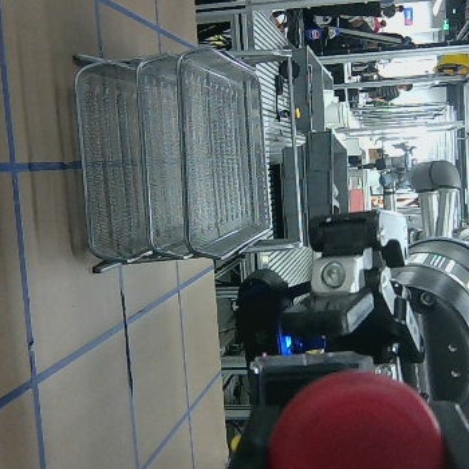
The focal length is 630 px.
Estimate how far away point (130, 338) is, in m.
0.915
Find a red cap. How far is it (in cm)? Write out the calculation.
Position in the image: (355, 465)
Endpoints: (270, 453), (444, 453)
Apparent size = 444 − 270 = 174 px
Actual size ≈ 3.2 cm
Distance = focal length × actual size ÷ apparent size = 630 × 3.2 ÷ 174 = 11.6 cm
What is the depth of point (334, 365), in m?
0.217
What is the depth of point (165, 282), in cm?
105.6
